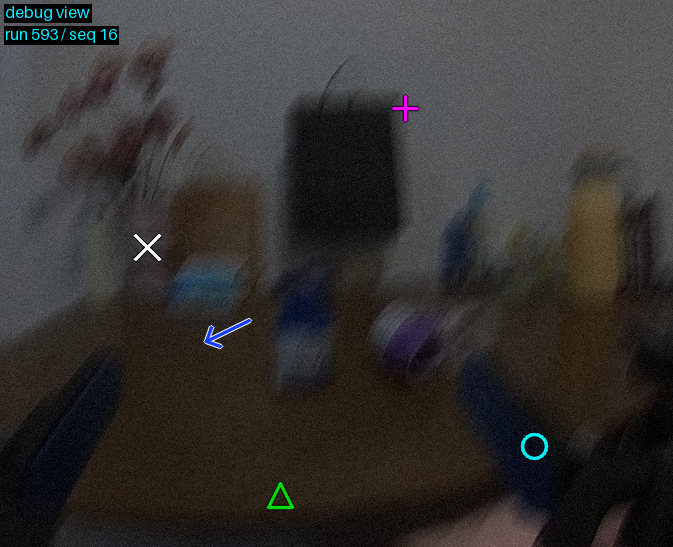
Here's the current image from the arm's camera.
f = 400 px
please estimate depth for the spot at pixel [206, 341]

552 mm

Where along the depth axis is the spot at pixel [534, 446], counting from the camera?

73 mm

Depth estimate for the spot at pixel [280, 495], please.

235 mm

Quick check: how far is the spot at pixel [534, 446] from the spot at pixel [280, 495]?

211 mm

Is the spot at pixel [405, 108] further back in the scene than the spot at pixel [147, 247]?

yes

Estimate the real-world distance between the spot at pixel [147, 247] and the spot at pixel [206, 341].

370 mm

